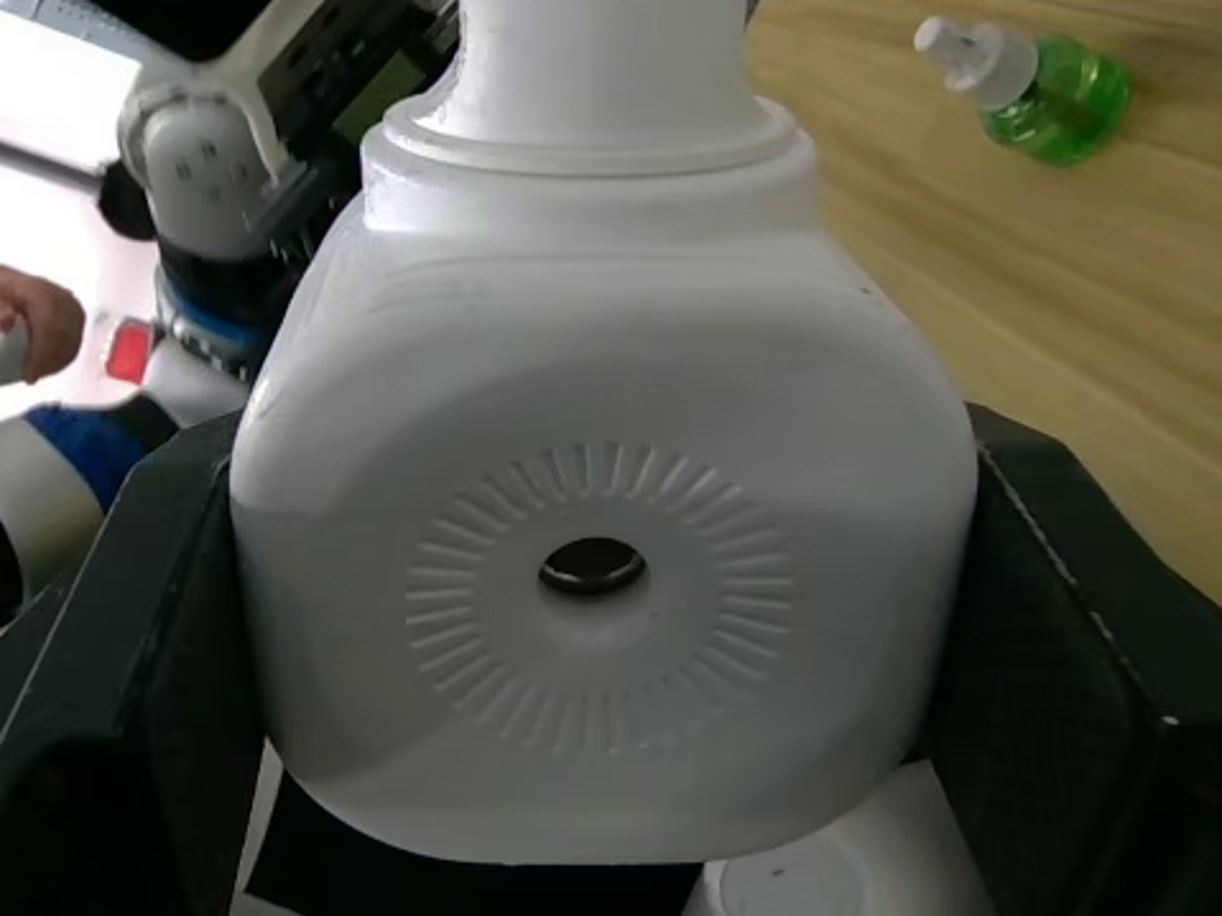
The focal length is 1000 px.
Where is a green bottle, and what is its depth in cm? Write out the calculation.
Location: (1052, 95)
Edges: (916, 42), (1119, 126)
Apparent size = sqrt((1119 - 916)^2 + (126 - 42)^2) = 220 px
Actual size: about 8.0 cm
Distance = focal length * actual size / apparent size = 1000 * 8.0 / 220 = 36.4 cm
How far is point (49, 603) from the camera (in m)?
0.066
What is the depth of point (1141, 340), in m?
0.326
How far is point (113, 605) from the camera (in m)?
0.064
